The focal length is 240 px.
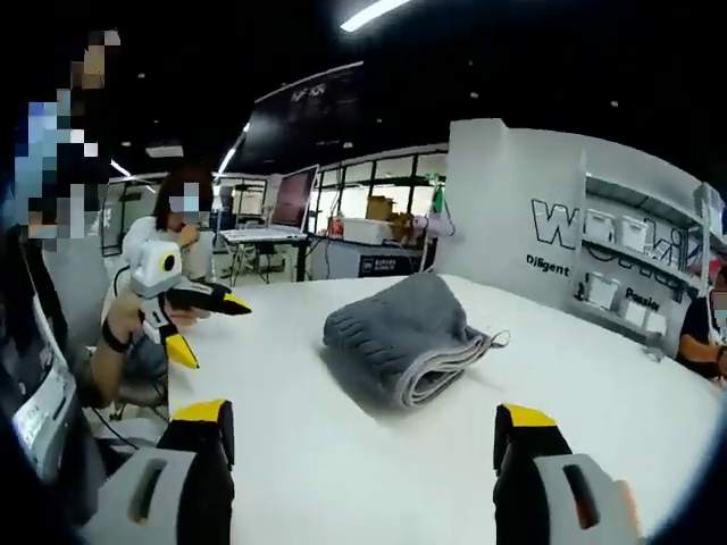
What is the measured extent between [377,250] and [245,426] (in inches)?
90.35

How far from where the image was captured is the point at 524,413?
81 mm

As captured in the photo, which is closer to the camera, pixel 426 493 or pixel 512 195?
pixel 426 493

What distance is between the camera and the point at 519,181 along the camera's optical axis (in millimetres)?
2204

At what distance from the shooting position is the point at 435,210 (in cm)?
258.3

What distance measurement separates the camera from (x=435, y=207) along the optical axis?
257.8 centimetres

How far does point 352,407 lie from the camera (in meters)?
0.24

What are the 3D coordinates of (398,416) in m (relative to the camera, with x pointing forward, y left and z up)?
(0.232, -0.036, -0.133)

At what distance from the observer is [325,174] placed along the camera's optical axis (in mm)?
5380

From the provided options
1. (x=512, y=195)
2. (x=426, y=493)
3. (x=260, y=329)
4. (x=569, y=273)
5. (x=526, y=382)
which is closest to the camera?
(x=426, y=493)

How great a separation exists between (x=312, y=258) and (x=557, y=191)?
309.1 cm

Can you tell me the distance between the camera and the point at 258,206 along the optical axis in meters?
5.37

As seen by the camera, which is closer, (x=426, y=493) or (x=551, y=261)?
(x=426, y=493)

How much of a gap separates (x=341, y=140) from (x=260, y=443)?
0.75 meters

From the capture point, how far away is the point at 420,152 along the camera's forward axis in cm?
362.8

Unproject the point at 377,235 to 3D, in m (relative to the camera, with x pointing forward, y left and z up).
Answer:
(2.345, -0.127, 0.567)

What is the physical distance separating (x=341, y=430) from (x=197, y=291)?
0.29 m

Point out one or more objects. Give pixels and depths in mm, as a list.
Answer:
- towel (403,334): 269 mm
- white wall (511,216): 2369 mm
